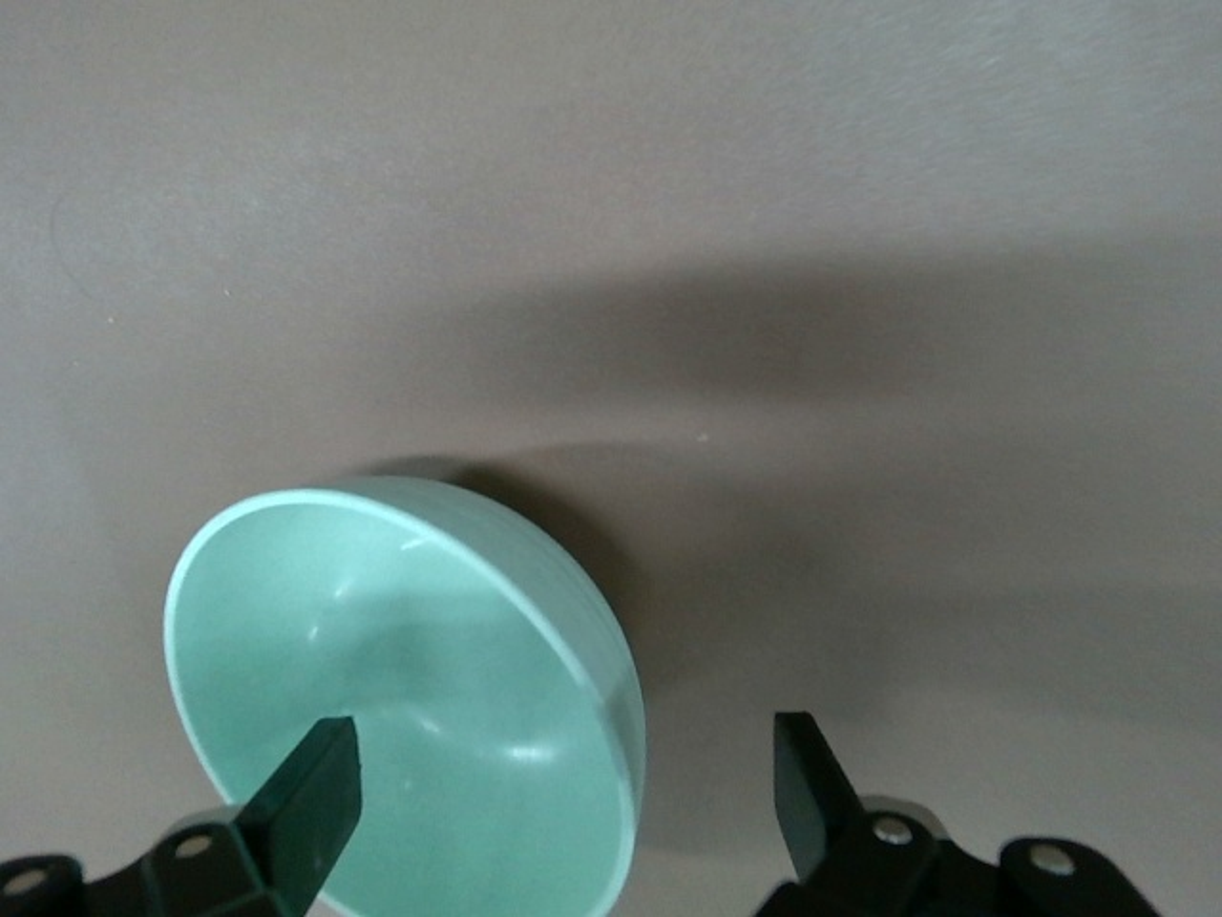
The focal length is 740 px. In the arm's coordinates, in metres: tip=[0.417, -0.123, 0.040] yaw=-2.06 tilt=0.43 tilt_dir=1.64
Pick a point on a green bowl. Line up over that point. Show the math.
Green bowl: at (405, 606)
Going straight down, the gripper lands at: (638, 621)
Gap right in the image ~ -0.071 m
Gap up in the image ~ -0.005 m (measured in the arm's xy plane; from this camera angle, the point appears above the landing spot)
Image right, in the arm's axes = (cos(yaw), sin(yaw)) = (cos(-2.06), sin(-2.06)) = (-0.470, -0.883)
Image up, in the arm's axes = (-sin(yaw), cos(yaw)) = (0.883, -0.470)
Move = gap right * image right + gap up * image up = -0.071 * (-0.470, -0.883) + (-0.005) * (0.883, -0.470) = (0.029, 0.065) m
Goal = tip + move = (0.417, -0.123) + (0.029, 0.065) = (0.446, -0.058) m
Distance to move = sqrt(0.029**2 + 0.065**2) = 0.071 m
Lined up before the move (within 0.02 m)? 0.071 >= 0.02, so no
